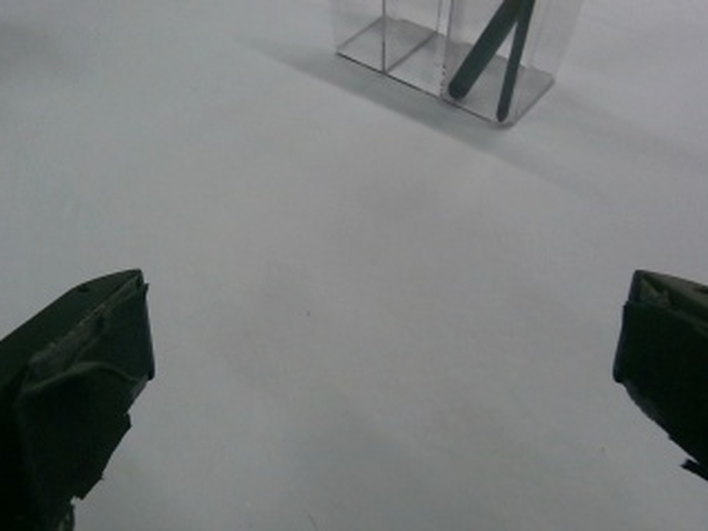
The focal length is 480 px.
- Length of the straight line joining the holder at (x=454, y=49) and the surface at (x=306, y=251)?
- A straight line from the holder at (x=454, y=49) to the surface at (x=306, y=251) would be 12.8 centimetres long.
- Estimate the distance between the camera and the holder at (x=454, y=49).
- Measured from the camera, the holder at (x=454, y=49) is 24.5 centimetres away.
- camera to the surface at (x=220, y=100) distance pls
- From the look of it, the surface at (x=220, y=100) is 28.8 centimetres from the camera.
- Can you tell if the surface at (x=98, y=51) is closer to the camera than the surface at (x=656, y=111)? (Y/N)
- N
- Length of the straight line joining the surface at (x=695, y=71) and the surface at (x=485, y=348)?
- The distance of the surface at (x=695, y=71) from the surface at (x=485, y=348) is about 22.5 centimetres.
